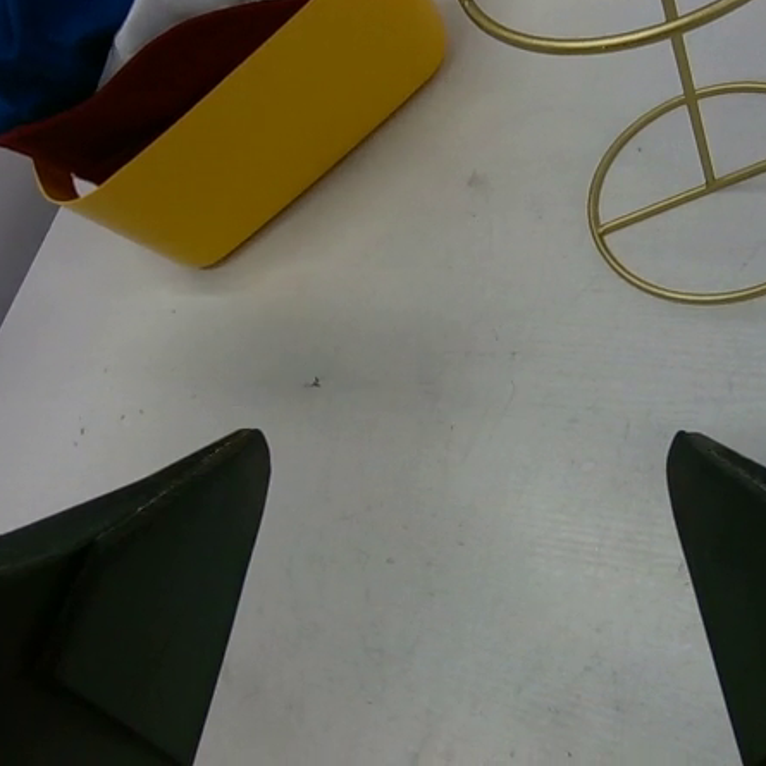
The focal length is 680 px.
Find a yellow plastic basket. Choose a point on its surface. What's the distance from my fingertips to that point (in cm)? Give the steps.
Where the fingertips would meet: at (454, 436), depth: about 14.9 cm
Yellow plastic basket: at (358, 50), depth: about 45.0 cm
Forward = object depth - fingertip depth = 45.0 - 14.9 = 30.1 cm
Right of the fingertips: about -7.0 cm
Down from the fingertips: about -21.9 cm
Straight-line distance = sqrt(forward^2 + right^2 + down^2) = sqrt(30.1^2 + (-7.0)^2 + (-21.9)^2) = 37.9 cm
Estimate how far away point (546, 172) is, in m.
0.43
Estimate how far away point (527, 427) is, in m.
0.36
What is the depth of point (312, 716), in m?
0.35
